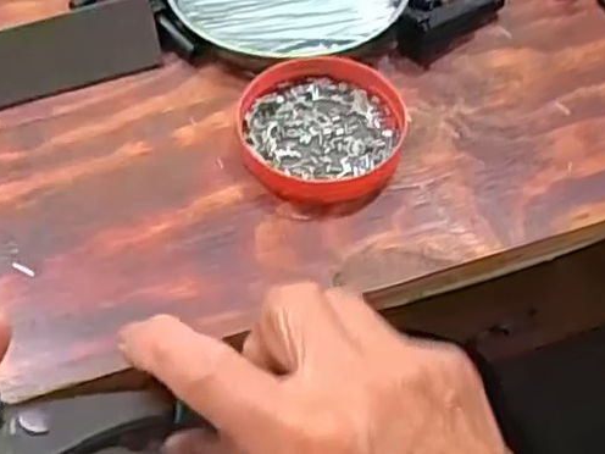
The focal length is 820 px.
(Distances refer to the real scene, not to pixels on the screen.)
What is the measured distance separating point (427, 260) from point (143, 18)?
0.662 ft

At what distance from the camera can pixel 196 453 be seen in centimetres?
26.1

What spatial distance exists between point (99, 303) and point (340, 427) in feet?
0.538

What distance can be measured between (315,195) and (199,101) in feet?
0.281

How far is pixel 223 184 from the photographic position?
0.389 m

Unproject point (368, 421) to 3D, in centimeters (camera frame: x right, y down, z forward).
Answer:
(1.8, 5.3, 22.2)

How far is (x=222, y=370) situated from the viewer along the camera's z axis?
236 millimetres

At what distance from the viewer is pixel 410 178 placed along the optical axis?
39.3 cm

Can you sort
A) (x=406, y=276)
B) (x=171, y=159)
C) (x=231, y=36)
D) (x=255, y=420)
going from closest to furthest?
(x=255, y=420) < (x=406, y=276) < (x=171, y=159) < (x=231, y=36)

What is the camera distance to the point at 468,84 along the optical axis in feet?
1.429

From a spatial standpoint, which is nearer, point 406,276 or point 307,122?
point 406,276

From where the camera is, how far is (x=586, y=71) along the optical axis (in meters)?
0.443

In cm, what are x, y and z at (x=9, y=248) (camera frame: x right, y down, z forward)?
(-13.2, 1.0, 36.5)

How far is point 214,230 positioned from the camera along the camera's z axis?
0.373m

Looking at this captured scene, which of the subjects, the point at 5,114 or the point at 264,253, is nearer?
the point at 264,253

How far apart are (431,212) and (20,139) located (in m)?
0.206

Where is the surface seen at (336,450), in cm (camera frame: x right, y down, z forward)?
(0.9, 5.9, 21.4)

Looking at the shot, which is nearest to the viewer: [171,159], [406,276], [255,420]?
[255,420]

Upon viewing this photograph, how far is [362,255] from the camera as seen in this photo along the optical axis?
1.200 ft

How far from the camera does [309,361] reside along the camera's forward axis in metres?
0.241

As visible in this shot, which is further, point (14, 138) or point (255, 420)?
point (14, 138)

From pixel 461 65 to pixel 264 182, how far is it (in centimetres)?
13.5

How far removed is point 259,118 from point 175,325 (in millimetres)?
176
